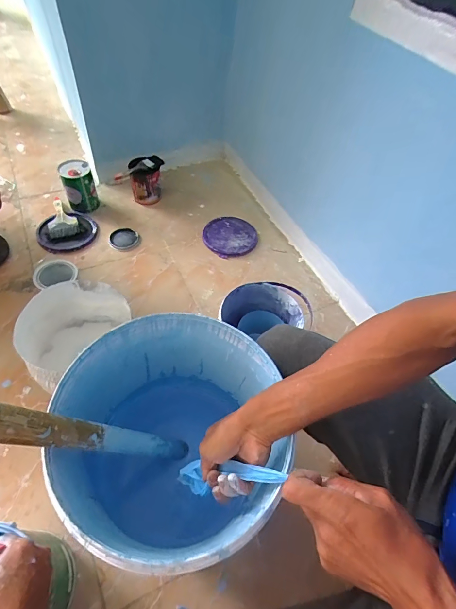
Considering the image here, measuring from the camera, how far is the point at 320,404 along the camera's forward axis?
0.374 metres

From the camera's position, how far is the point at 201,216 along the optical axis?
1.181 meters

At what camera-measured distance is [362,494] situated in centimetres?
29.6

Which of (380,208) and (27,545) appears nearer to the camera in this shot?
(27,545)

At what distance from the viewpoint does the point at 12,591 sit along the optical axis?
1.089ft

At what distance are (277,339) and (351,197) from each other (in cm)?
54.9

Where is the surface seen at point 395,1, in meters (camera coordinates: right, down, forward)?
(0.320, -0.580, 0.659)

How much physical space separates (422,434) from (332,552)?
0.261 metres

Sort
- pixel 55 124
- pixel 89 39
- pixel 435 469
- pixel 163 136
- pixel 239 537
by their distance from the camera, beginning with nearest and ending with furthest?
pixel 239 537
pixel 435 469
pixel 89 39
pixel 163 136
pixel 55 124

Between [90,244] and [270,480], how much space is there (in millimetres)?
915

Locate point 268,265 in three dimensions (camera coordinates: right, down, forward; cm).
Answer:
(12.9, -12.3, 106.0)

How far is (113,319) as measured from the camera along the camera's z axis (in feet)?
2.694

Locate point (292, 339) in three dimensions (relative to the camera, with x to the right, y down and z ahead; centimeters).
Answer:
(9.9, 5.5, 51.6)

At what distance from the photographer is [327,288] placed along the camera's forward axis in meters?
1.023

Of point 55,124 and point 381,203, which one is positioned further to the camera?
point 55,124

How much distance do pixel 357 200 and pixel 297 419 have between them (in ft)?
2.237

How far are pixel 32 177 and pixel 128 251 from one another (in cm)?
52.7

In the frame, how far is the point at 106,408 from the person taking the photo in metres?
0.550

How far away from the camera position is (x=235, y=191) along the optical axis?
4.162 ft

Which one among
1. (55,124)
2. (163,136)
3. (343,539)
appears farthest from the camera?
(55,124)

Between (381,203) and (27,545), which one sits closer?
(27,545)

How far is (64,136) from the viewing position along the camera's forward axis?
1.413m

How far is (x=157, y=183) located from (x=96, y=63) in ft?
1.223
